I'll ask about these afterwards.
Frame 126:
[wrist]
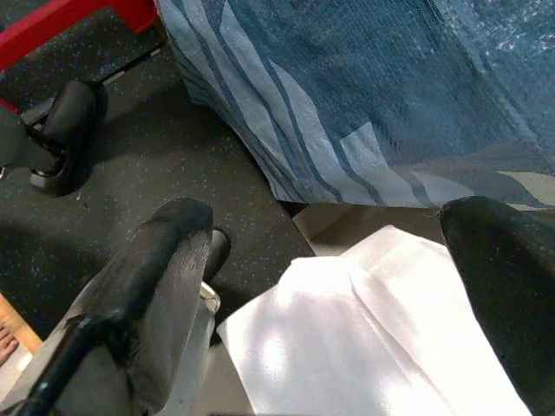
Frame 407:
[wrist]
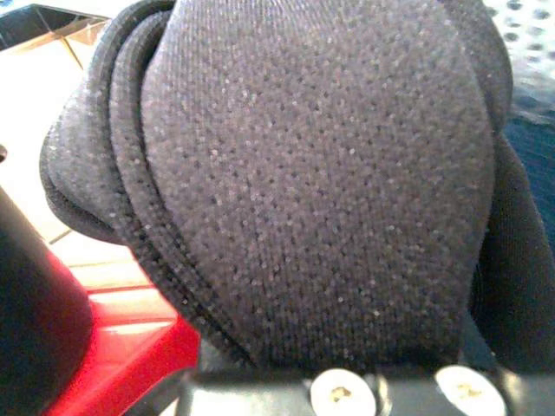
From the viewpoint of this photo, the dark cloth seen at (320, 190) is 2.2 inches away.
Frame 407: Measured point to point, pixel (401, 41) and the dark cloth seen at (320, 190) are 1.1 inches apart.
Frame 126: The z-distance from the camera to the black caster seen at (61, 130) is 22.0 inches.
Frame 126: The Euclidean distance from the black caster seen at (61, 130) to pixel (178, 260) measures 23.7 inches.
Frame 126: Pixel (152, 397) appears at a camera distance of 2.5 inches.
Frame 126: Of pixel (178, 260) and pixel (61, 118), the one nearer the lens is pixel (178, 260).
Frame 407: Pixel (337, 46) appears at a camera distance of 2.3 inches.
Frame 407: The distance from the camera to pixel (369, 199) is 2.2 inches.
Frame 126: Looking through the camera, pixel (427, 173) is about 8.5 inches away.
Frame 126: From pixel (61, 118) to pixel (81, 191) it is 4.9 inches.
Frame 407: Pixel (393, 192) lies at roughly 2.3 inches from the camera.
